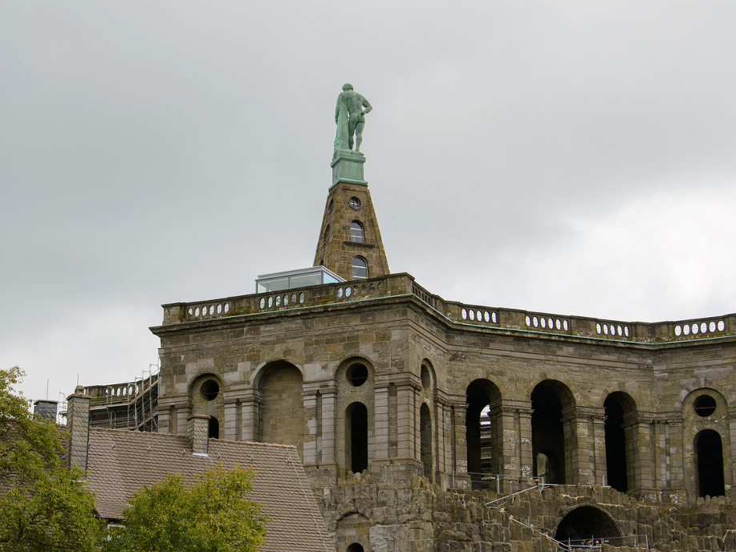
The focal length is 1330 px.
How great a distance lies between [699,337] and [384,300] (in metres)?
14.9

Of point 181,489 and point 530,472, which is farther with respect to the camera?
point 530,472

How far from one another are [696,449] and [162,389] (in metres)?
22.6

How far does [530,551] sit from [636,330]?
15735mm

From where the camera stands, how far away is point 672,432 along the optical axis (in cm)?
5602

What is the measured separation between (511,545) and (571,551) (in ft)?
8.42

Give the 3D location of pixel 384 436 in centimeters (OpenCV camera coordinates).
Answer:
(59, 588, 4864)

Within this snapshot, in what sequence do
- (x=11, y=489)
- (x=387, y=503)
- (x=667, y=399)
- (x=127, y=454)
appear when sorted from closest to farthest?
(x=11, y=489), (x=127, y=454), (x=387, y=503), (x=667, y=399)

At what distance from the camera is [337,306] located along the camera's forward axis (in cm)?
5096

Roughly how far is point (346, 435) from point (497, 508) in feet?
20.8

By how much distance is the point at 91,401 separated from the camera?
6217cm

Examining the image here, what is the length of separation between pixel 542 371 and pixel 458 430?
4.71 m

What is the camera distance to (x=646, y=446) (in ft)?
183

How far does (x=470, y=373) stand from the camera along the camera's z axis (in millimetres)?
54218

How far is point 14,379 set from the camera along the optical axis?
30216 mm

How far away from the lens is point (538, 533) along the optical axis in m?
47.2

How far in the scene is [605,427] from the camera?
194 ft

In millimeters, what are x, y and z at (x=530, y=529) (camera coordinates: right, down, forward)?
(5797, 9077, 47606)

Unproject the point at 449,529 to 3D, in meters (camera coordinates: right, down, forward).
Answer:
(2.91, 9.00, 47.06)

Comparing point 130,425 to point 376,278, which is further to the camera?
point 130,425

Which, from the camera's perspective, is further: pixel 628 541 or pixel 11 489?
pixel 628 541

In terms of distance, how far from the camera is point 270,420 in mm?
51614

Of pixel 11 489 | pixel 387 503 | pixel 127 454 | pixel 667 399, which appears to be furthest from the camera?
pixel 667 399
